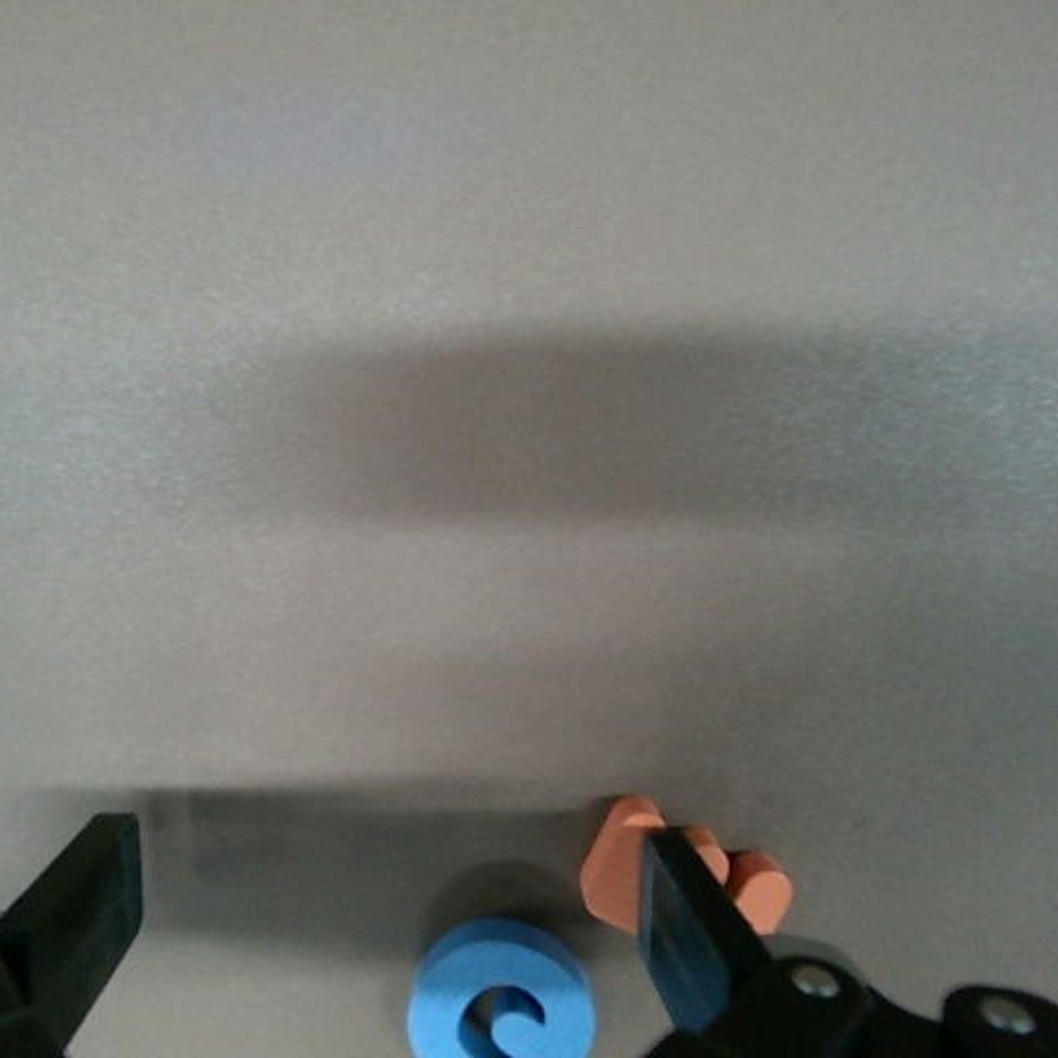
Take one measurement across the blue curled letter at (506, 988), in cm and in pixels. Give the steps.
Actual size ≈ 3.1 cm
Opposite edges: (415, 988), (589, 988)
Size in pixels = 589 − 415 = 174 px
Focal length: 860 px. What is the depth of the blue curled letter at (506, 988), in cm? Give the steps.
Depth = focal length × actual size / size in pixels = 860 × 3.1 / 174 = 15.3 cm
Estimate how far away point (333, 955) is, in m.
0.157
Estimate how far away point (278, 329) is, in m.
0.142
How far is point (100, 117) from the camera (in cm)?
13.8
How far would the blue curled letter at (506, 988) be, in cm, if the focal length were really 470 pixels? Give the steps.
Depth = focal length × actual size / size in pixels = 470 × 3.1 / 174 = 8.4 cm
